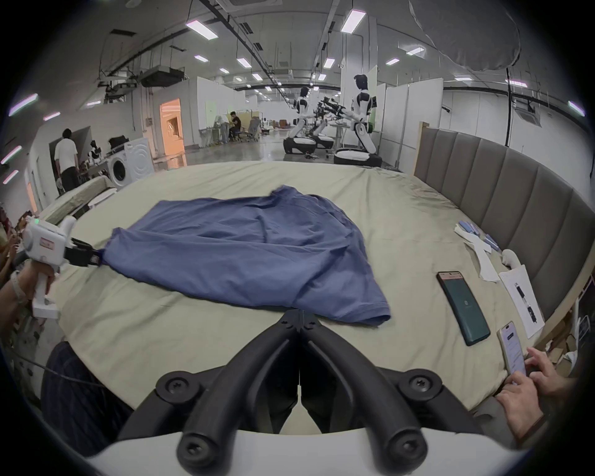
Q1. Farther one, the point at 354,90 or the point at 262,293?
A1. the point at 354,90

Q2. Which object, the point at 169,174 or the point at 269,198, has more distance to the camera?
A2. the point at 169,174

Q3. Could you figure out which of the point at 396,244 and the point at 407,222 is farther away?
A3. the point at 407,222

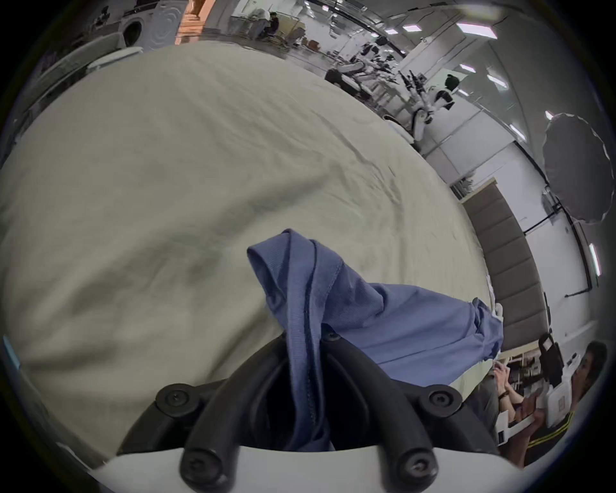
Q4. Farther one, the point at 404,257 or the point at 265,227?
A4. the point at 404,257

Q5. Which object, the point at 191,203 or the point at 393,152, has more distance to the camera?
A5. the point at 393,152

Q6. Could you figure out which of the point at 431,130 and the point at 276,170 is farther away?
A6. the point at 431,130

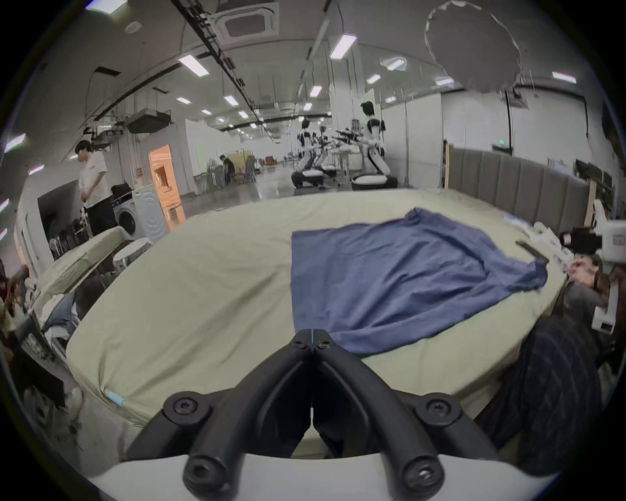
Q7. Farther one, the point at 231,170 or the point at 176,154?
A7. the point at 231,170

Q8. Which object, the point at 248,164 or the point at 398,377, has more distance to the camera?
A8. the point at 248,164

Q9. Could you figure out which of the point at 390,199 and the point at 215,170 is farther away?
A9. the point at 215,170

